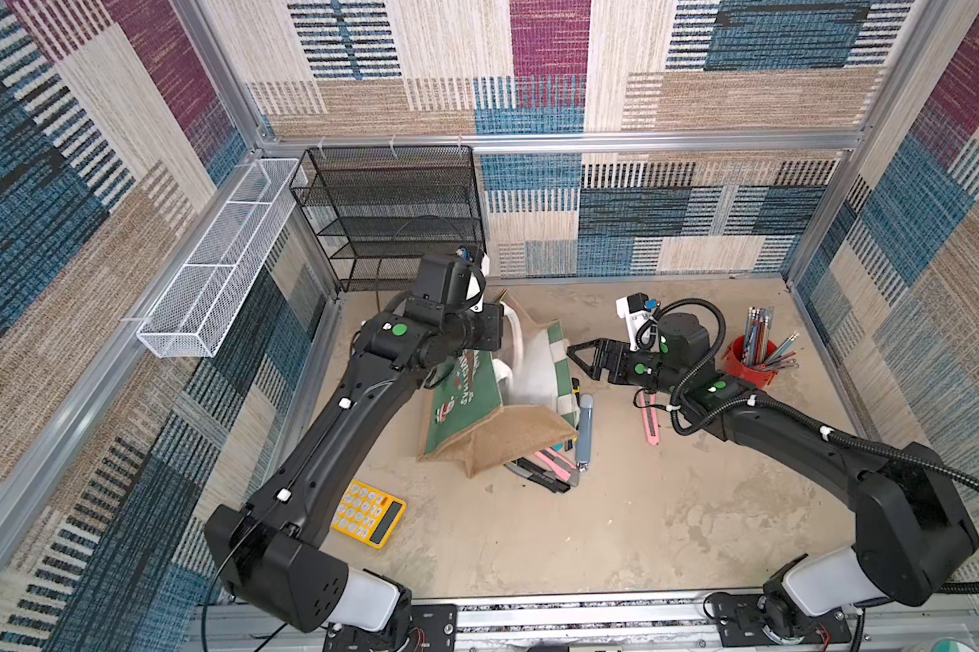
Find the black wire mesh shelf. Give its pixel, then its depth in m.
(369, 221), 1.124 m
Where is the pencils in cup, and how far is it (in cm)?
(757, 321), 94.8 cm
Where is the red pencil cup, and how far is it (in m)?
(735, 358), 0.935 m
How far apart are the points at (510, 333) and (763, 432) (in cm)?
44.3
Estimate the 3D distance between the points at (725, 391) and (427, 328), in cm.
39.3
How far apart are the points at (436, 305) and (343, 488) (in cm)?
21.6
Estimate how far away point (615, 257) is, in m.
1.23
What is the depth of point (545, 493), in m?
0.88
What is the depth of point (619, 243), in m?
1.20
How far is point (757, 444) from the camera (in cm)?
58.6
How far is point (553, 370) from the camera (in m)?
0.90
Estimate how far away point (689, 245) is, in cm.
120.9
